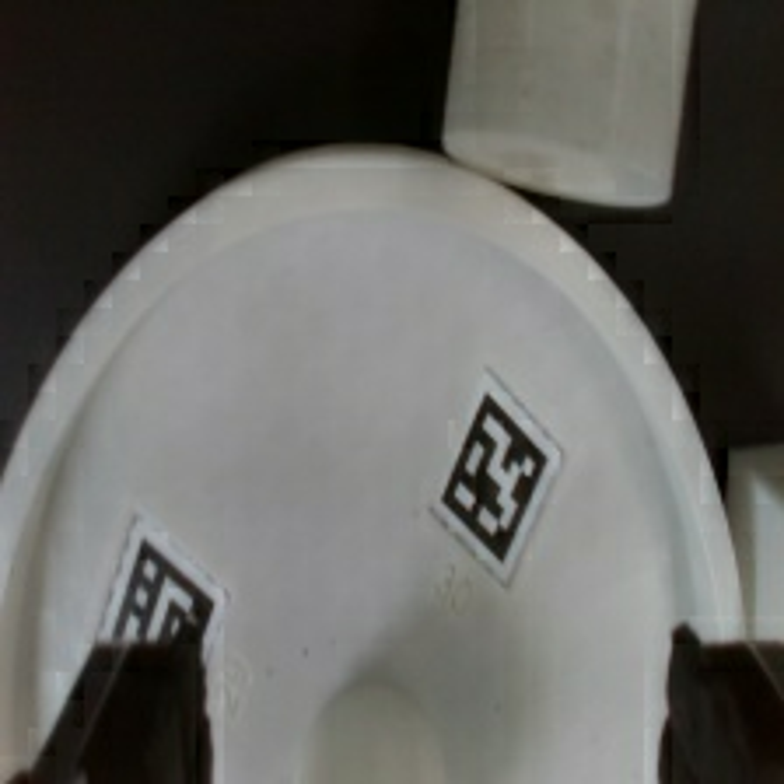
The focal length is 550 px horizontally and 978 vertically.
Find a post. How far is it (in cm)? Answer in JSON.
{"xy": [568, 89], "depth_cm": 8.8}
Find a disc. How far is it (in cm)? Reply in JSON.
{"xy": [334, 386], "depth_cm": 13.5}
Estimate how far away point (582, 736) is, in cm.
15.8
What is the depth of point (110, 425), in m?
0.131
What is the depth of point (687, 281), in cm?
14.0
